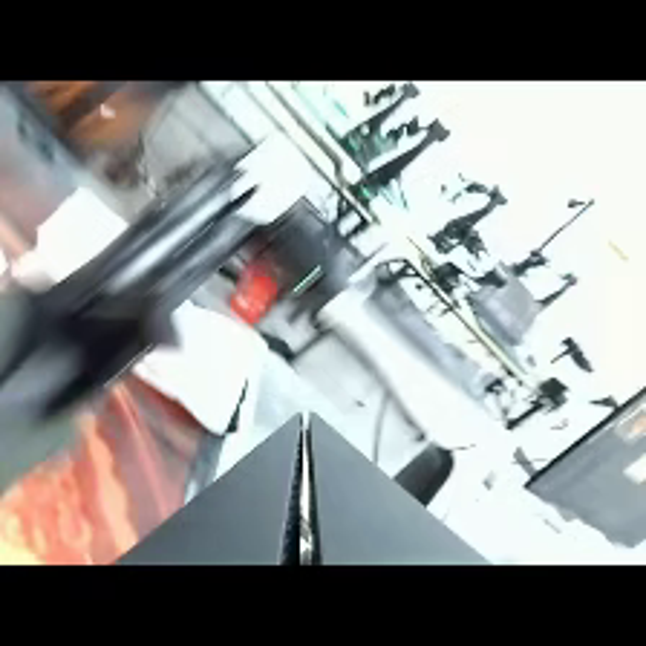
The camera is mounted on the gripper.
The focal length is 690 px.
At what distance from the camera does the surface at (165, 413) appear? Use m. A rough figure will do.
0.93 m.
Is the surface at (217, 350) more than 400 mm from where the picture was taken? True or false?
True.
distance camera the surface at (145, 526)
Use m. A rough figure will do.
0.79 m.
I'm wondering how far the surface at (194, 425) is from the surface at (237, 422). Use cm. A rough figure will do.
8 cm.
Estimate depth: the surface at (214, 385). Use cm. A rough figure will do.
99 cm.
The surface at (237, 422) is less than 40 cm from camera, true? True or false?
False.
